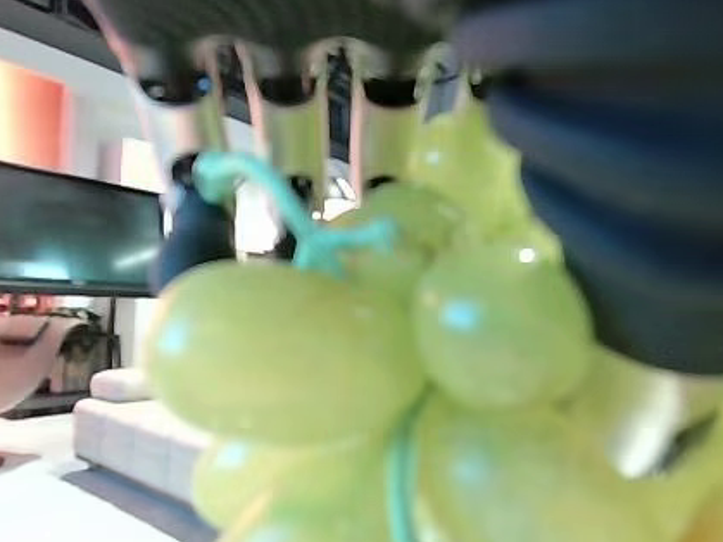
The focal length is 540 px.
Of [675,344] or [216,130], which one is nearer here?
[675,344]

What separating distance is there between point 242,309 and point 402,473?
2.8 centimetres

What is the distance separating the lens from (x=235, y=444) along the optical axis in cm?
7.5

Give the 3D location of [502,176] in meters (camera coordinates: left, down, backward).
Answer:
(-0.025, -0.016, -0.096)

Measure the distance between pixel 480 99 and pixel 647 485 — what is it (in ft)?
0.162

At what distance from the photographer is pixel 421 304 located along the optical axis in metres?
0.061

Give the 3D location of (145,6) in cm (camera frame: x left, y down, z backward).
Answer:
(2.6, -3.2, -6.8)

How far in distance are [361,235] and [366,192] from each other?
0.031 meters

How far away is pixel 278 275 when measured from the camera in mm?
66

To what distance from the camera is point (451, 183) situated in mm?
98

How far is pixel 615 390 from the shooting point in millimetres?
61

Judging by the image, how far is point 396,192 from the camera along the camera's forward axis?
9.2cm

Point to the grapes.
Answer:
(294, 351)

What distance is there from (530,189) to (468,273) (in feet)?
0.036

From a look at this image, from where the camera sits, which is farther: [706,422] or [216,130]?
[216,130]

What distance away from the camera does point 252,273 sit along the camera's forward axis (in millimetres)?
66

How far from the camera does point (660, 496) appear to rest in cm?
6.7
